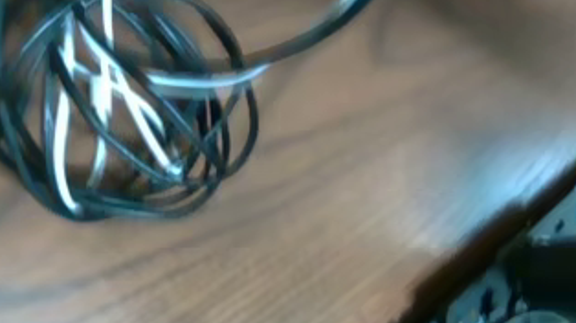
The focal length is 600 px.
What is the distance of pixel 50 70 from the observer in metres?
0.30

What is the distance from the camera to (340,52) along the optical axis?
43.7 cm

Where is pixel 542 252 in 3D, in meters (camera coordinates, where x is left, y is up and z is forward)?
(-0.179, -0.066, 0.438)

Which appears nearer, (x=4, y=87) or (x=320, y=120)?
(x=4, y=87)

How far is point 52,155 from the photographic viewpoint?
0.29m

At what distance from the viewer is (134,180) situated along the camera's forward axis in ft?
1.06

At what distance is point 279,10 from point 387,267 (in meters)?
0.19

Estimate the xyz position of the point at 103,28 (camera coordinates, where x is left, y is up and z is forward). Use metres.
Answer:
(0.099, 0.071, 0.319)

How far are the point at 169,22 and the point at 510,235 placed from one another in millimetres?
327

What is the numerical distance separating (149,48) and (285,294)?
16.7 centimetres

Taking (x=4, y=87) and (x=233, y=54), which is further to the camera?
(x=233, y=54)

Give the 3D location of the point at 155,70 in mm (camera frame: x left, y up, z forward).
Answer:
(77, 52, 345)

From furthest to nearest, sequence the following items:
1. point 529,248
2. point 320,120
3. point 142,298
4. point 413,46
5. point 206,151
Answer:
point 413,46, point 529,248, point 320,120, point 206,151, point 142,298

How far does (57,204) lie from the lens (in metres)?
0.29

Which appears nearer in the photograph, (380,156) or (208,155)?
(208,155)

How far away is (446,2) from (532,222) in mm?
192

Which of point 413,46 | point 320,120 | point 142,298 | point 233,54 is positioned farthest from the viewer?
point 413,46

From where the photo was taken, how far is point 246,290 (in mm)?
348

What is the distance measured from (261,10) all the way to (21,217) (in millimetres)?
208

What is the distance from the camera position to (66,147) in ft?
1.00

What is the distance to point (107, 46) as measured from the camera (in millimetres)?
314

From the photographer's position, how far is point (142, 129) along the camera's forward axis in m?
0.33

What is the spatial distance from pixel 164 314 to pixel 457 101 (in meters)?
0.30
